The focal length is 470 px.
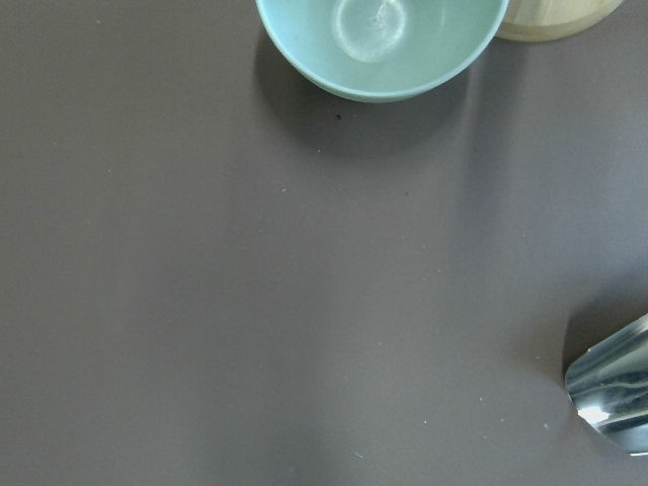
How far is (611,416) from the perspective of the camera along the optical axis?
0.283m

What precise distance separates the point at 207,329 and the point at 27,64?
212 mm

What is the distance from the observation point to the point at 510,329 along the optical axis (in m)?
0.296

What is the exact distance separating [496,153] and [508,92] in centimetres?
4.0

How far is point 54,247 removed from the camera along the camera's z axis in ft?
1.005

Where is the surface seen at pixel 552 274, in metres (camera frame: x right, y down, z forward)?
(0.143, 0.021, 0.295)

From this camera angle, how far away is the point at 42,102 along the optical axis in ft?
1.009

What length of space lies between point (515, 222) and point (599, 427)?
5.37 inches

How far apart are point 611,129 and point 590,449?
20.2 centimetres

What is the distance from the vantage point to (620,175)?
11.59 inches

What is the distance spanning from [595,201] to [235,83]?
242 millimetres

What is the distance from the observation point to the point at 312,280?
301mm

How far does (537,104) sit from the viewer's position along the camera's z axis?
0.297 metres

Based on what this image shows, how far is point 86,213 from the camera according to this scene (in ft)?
1.003

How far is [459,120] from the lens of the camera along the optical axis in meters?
0.298

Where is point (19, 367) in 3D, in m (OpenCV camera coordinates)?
(-0.201, 0.083, 0.307)

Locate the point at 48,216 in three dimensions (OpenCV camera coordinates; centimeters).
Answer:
(-18.2, -1.7, 30.7)

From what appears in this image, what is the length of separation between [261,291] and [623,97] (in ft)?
0.853
